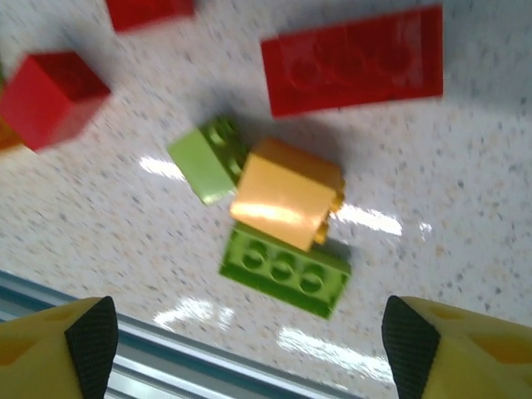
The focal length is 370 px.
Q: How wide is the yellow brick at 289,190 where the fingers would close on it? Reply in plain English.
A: The estimated width of the yellow brick at 289,190 is 1.5 in.
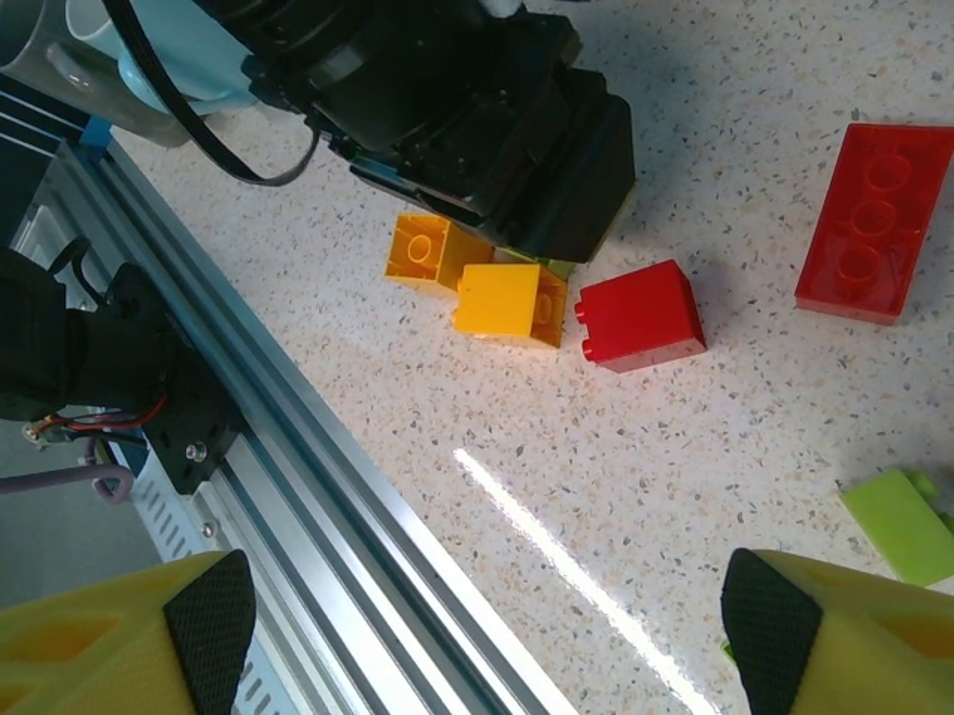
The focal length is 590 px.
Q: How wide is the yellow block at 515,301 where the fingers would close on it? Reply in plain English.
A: The estimated width of the yellow block at 515,301 is 1.3 in.
